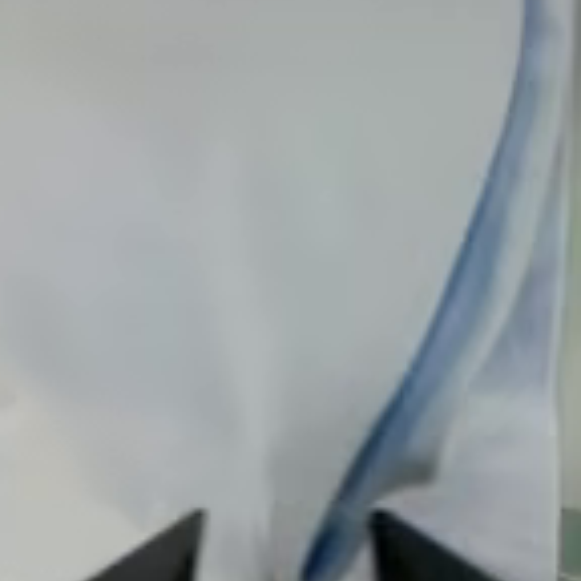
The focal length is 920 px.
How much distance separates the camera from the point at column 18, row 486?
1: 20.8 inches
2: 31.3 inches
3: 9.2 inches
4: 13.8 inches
4

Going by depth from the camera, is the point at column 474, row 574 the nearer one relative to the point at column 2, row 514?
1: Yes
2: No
1

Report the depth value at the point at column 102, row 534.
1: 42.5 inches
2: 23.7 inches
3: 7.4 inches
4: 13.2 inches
4

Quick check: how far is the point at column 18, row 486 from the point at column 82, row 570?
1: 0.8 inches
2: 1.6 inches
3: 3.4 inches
2

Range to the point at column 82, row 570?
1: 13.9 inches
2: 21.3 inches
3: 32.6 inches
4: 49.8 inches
1

